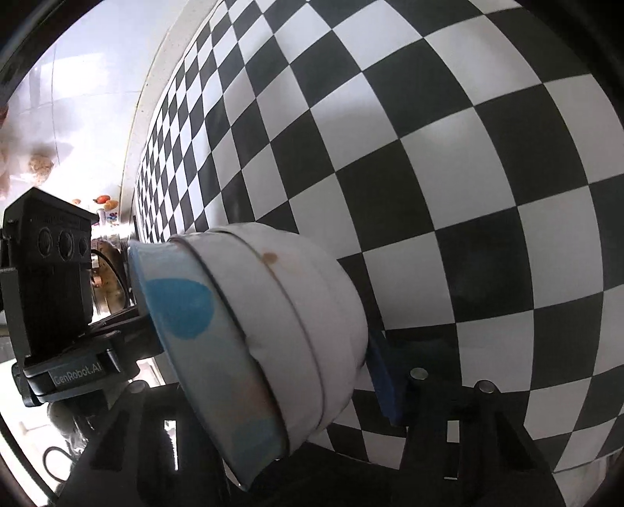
Find the depth of the point at (474, 141). Give it in cm. roughly 6.6 centimetres
Find the depth of the point at (401, 124). Give it in cm. roughly 8.4 centimetres
Find the depth of the point at (240, 362). Give it in cm. roughly 6.5 centimetres
Find the depth of the point at (393, 190). Give it in cm. roughly 9.6 centimetres
Find the depth of the point at (391, 330). Give it in cm. roughly 11.3 centimetres
Find the depth of the point at (275, 356). Give it in cm. roughly 7.2 centimetres
Could you estimate how far the point at (505, 346) is from the camera? Give it in cm. roughly 7.3 centimetres
What's the length of the vector from the point at (393, 190) to the point at (505, 346)? Give it in cm. roughly 8.6 centimetres
